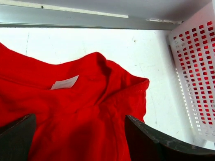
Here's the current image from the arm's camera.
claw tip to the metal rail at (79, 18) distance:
15.4 cm
